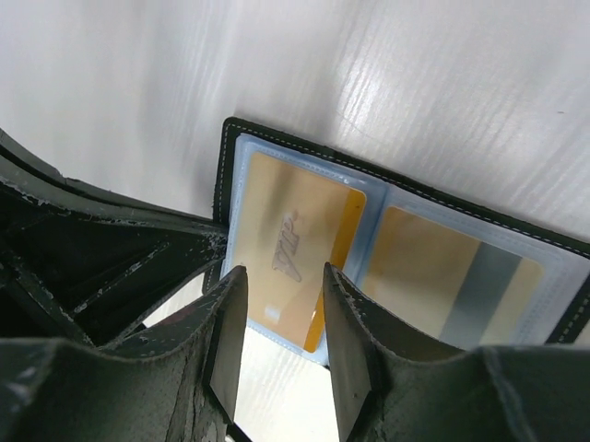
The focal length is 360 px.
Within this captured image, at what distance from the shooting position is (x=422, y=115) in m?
0.128

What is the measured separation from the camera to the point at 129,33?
20.7 cm

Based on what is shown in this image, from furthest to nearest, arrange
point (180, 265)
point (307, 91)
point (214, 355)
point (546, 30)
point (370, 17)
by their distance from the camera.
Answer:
point (180, 265) > point (307, 91) > point (370, 17) > point (546, 30) > point (214, 355)

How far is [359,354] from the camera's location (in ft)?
0.240

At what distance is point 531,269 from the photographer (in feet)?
0.367

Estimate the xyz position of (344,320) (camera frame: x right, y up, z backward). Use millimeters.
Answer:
(13, -25, -93)

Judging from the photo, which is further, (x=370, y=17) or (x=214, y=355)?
(x=370, y=17)

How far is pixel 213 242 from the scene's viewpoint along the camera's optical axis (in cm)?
17.8

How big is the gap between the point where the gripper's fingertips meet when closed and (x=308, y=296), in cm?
2.2

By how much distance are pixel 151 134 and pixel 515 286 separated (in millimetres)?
202

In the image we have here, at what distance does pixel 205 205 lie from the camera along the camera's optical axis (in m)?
0.205

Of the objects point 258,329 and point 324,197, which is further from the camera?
point 258,329

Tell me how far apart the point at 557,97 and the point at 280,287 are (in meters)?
0.127

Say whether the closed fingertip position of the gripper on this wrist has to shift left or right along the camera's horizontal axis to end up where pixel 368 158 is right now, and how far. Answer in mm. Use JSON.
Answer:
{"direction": "right", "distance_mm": 33}

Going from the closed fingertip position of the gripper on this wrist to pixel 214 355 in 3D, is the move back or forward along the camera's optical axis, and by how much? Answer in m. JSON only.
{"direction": "back", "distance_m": 0.069}

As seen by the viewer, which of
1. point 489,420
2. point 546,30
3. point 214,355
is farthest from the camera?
point 546,30

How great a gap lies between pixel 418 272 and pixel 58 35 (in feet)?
0.932

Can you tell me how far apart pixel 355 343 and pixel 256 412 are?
0.573 feet

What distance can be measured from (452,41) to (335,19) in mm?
45

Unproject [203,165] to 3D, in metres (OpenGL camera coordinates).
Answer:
(-0.050, 0.032, -0.198)

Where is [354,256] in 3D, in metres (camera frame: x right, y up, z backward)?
(0.024, -0.013, -0.146)

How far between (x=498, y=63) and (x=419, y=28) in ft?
0.094

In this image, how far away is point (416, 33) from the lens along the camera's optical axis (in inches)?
4.84

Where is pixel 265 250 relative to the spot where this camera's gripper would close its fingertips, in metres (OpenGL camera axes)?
(-0.010, 0.008, -0.023)

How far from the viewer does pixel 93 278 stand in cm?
14.8

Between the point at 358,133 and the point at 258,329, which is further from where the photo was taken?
the point at 258,329

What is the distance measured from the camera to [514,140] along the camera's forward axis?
114 millimetres
